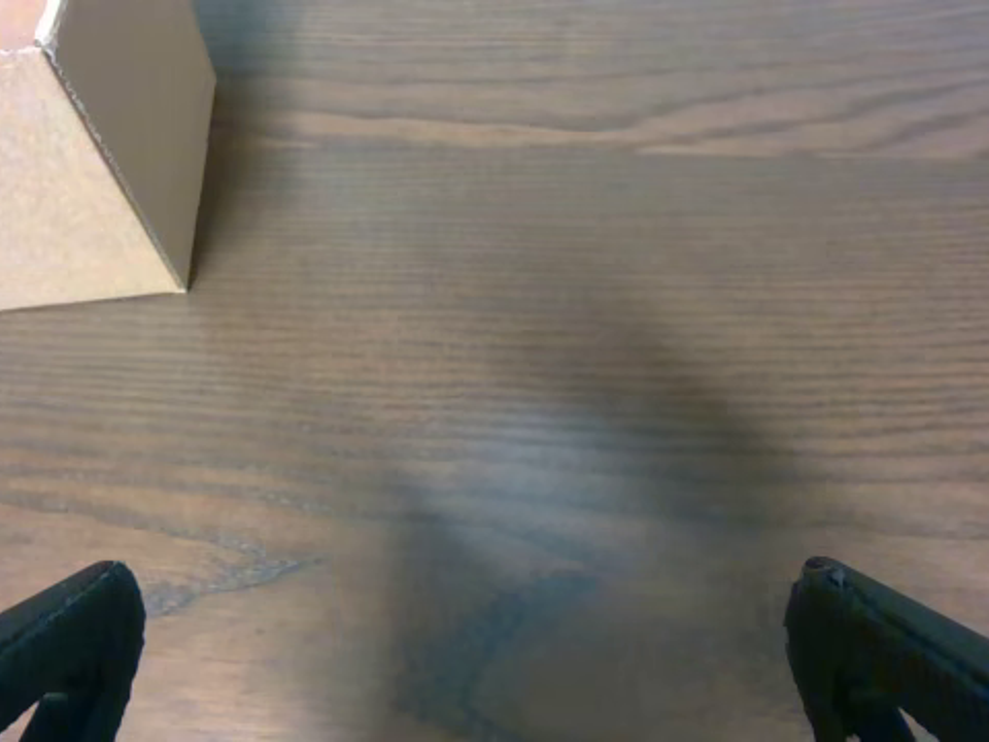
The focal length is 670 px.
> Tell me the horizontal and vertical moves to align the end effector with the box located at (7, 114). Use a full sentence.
Along its own axes, the gripper should go toward the box by 12.3cm left and 5.9cm up.
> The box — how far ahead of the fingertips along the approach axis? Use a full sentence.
Along the tool axis, the box sits beyond the tool tip by 11.9cm.
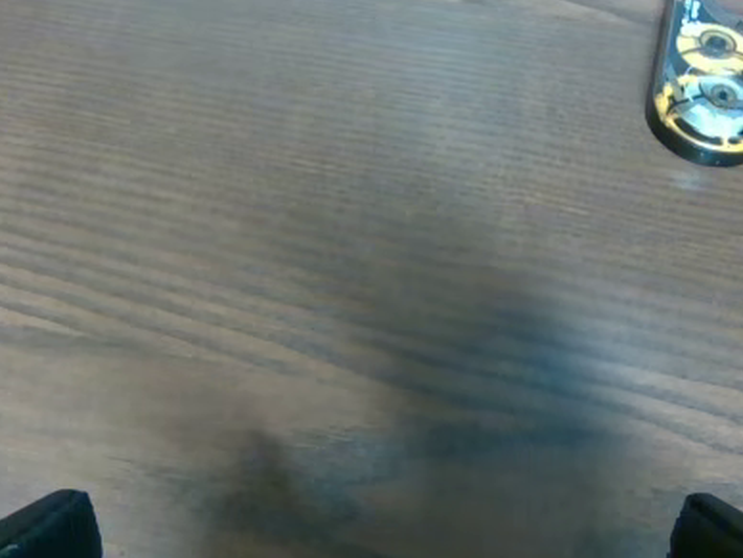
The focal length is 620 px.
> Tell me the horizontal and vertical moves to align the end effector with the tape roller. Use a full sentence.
Along its own axes, the gripper should go toward the tape roller by 12.3cm right and 4.2cm up.
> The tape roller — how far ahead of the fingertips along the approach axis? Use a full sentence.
Along the tool axis, the tape roller sits beyond the tool tip by 16.5cm.
